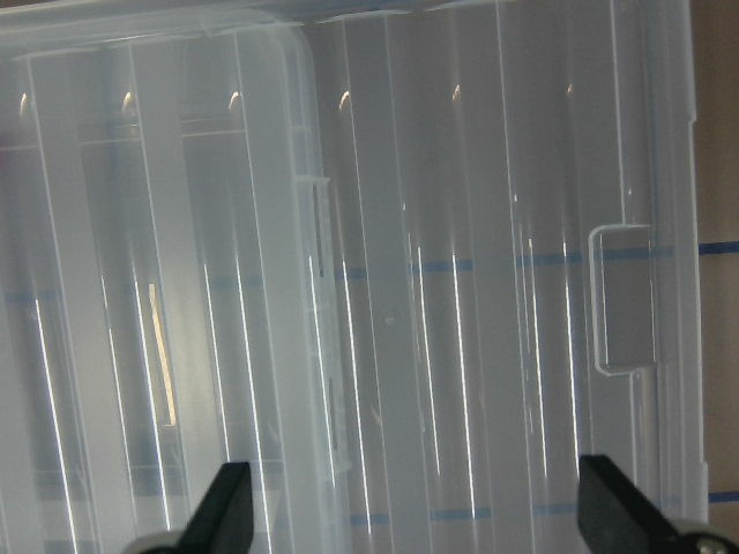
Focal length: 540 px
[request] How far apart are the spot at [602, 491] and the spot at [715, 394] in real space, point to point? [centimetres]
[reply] 45.2
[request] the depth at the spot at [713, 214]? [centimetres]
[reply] 47.4
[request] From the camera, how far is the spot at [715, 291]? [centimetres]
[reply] 48.2
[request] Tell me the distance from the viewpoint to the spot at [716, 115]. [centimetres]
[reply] 46.5
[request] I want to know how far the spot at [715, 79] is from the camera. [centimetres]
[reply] 46.3
